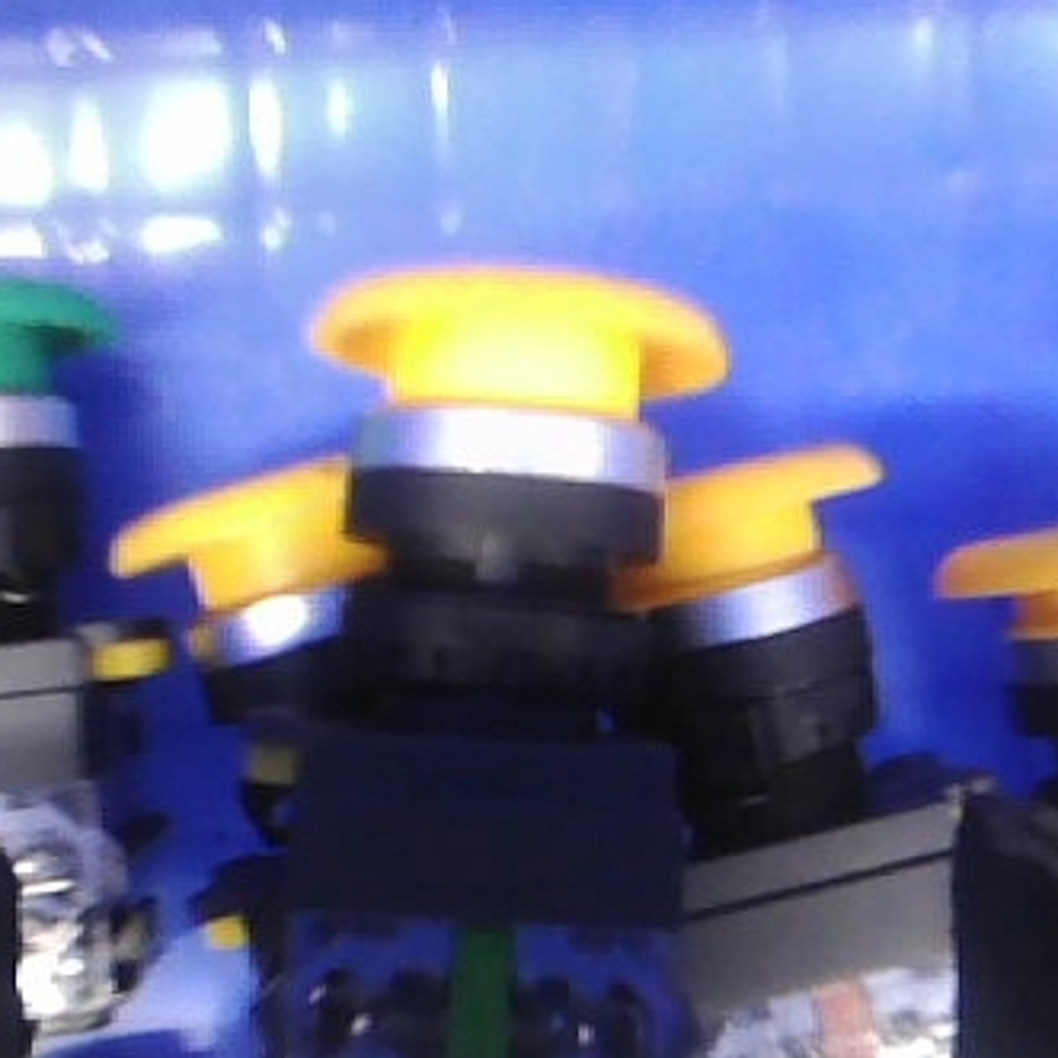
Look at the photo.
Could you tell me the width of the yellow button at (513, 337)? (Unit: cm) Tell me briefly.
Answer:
It measures about 1.2 centimeters.
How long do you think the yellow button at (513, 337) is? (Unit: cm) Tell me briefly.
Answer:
Roughly 3.7 centimeters.
